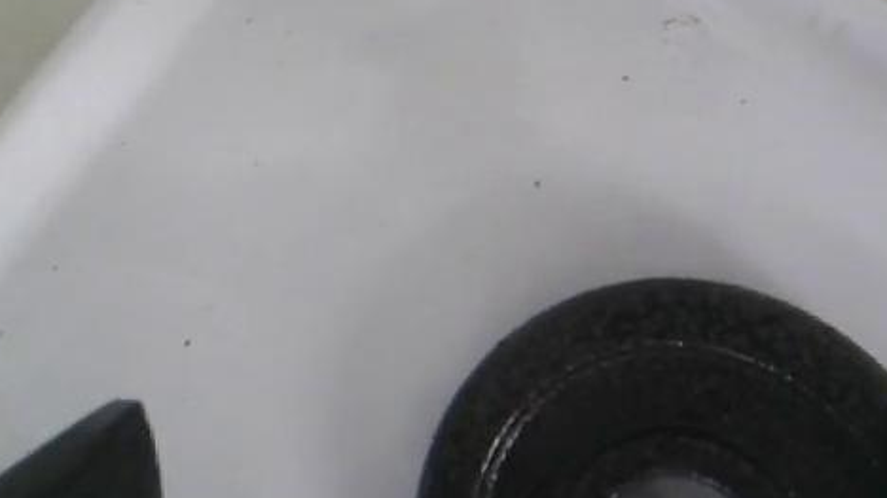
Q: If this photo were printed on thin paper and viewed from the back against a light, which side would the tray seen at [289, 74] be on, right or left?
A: Right
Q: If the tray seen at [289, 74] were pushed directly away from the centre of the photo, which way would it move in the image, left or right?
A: Left
